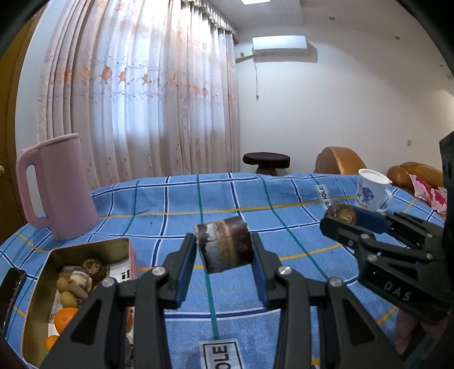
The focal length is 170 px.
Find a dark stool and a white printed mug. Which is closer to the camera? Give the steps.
Dark stool: at (267, 162), depth ≈ 197.2 cm
White printed mug: at (371, 201), depth ≈ 31.3 cm
Compare the depths: 31.3 < 197.2
Answer: white printed mug
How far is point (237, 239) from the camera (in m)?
0.10
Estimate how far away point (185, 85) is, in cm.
130.7
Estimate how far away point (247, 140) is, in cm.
250.3
